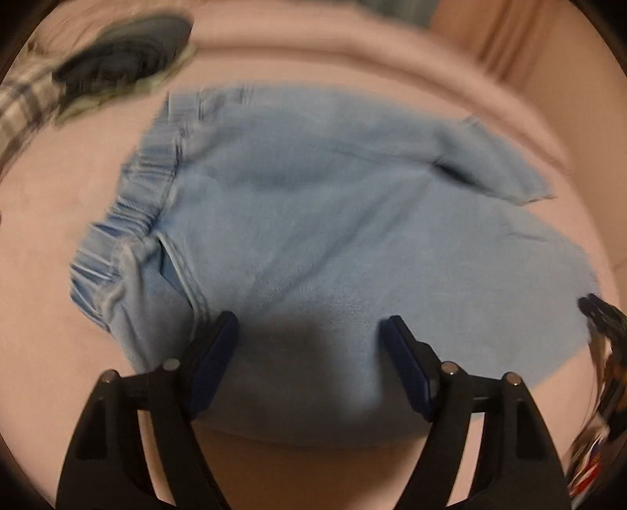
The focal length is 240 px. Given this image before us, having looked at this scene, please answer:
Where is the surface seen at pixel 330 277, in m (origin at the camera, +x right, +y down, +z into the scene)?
(0.009, 0.011, 0.123)

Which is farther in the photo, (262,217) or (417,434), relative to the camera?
(262,217)

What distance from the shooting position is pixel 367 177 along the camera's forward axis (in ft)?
0.503

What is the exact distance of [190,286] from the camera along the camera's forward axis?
10.7 cm

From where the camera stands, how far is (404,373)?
0.082m

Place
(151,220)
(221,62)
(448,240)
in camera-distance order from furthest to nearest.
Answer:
(221,62) → (448,240) → (151,220)

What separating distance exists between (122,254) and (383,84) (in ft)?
1.505

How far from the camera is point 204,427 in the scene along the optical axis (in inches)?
3.15

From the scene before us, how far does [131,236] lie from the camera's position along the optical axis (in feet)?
0.341

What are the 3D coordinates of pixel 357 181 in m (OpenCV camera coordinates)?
(0.029, -0.048, 0.151)

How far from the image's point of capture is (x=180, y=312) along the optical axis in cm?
10.0

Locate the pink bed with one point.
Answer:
[58, 373]

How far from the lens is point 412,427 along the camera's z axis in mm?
89

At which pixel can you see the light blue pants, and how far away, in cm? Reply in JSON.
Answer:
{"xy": [333, 235], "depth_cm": 13.3}

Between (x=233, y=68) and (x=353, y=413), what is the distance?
44.0 centimetres

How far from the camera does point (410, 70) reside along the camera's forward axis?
0.348 metres

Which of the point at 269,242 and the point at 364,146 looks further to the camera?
the point at 364,146

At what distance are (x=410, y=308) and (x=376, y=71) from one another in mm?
464

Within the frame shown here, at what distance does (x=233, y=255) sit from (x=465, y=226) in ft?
0.542
